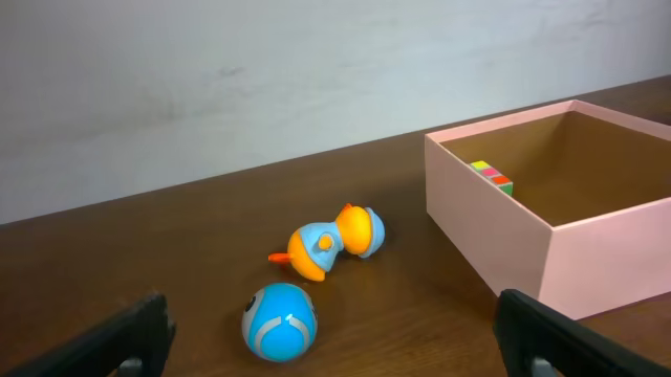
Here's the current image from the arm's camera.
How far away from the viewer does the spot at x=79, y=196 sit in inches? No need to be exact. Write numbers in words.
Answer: Twenty-three inches
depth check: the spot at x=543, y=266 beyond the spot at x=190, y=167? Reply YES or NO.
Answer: NO
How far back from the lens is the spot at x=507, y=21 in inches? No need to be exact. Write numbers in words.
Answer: Twenty-three inches
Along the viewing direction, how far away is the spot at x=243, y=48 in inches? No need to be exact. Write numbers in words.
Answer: Twenty-one inches
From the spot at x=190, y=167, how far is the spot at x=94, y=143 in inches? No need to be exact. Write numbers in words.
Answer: Six inches
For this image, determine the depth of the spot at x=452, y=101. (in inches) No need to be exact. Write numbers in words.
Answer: Twenty-five inches
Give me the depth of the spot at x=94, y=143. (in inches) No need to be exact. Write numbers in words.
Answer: Twenty-two inches
